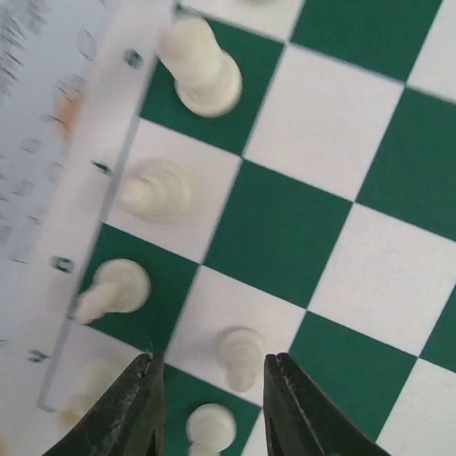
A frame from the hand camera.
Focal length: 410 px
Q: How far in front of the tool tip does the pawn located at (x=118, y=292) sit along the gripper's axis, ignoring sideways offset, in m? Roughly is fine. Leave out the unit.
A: 0.03
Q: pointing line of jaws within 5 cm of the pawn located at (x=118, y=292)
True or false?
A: True
